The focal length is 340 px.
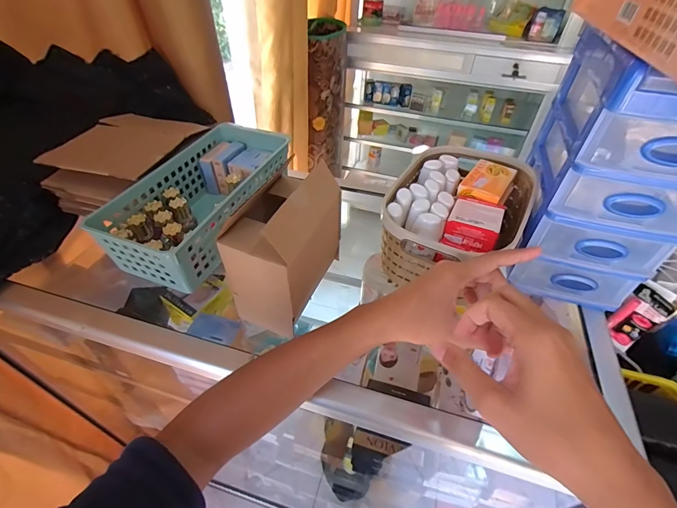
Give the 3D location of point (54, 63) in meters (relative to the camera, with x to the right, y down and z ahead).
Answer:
(-0.503, -0.338, 0.602)

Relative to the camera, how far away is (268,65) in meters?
1.060

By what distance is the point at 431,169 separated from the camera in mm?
470

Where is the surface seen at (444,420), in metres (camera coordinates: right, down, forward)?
(0.103, 0.161, 0.329)

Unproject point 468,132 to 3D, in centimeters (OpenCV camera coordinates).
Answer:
(64.7, -60.3, 169.4)

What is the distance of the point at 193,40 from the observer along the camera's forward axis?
636 mm

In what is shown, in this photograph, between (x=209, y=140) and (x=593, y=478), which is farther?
(x=209, y=140)

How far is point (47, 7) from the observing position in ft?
1.706

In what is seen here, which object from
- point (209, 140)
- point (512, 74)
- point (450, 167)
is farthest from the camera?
point (512, 74)

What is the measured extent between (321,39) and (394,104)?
53.7cm

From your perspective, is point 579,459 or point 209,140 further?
point 209,140

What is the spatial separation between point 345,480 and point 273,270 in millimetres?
614

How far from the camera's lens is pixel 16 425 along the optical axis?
2.244 ft

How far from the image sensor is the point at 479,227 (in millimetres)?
390

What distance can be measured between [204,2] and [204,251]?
19.76 inches

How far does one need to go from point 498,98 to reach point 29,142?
1662 millimetres

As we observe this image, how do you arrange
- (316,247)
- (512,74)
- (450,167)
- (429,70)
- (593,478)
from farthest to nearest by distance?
(429,70) > (512,74) > (450,167) > (316,247) > (593,478)

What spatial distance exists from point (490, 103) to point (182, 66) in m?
1.399

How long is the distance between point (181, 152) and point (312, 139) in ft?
3.483

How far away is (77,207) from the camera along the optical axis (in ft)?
1.683

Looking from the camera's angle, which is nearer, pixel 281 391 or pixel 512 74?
pixel 281 391

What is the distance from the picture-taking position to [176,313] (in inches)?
24.75

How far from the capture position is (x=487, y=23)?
148.7 centimetres
